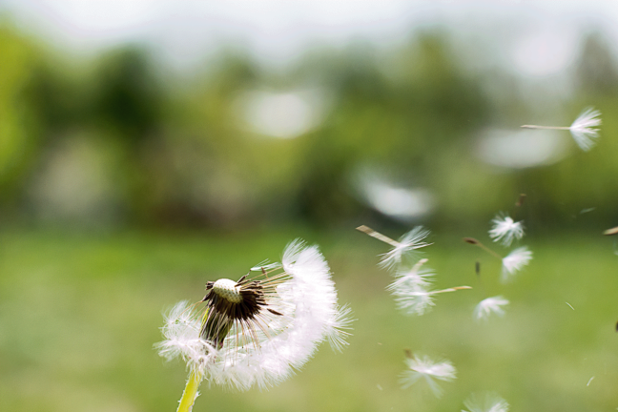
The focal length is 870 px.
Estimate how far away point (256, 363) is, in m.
0.182
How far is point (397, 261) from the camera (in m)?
0.202
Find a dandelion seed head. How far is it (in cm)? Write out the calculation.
Location: (258, 323)
Opposite edges: (163, 356), (335, 295)
Apparent size = √((335 − 163)² + (356 − 295)²) = 182 px
Real size ≈ 3.8 cm
Distance from the camera = focal length × real size ÷ apparent size = 870 × 3.8 ÷ 182 = 18.2 cm
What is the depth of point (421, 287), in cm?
21.4
